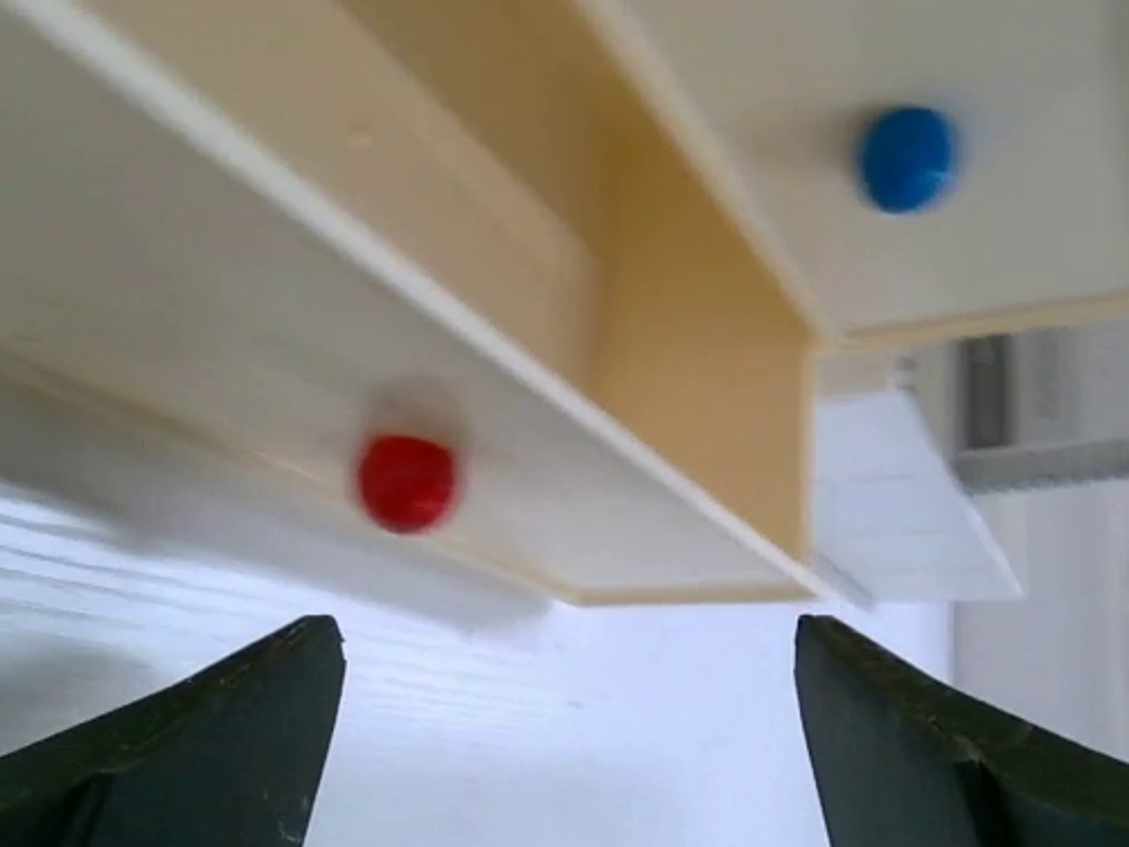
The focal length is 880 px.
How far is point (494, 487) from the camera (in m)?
0.172
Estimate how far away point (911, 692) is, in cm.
10.2
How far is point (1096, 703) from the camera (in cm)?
74.5
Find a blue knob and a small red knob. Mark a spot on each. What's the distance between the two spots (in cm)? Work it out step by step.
Blue knob: pixel (909, 158), depth ≈ 16.1 cm
Small red knob: pixel (406, 478), depth ≈ 15.2 cm
Difference in the image plane ≈ 10.8 cm
Depth difference = 16.1 − 15.2 = 0.9 cm
Distance = √(difference in the image plane² + depth difference²) = √(10.8² + 0.9²) = 10.8 cm
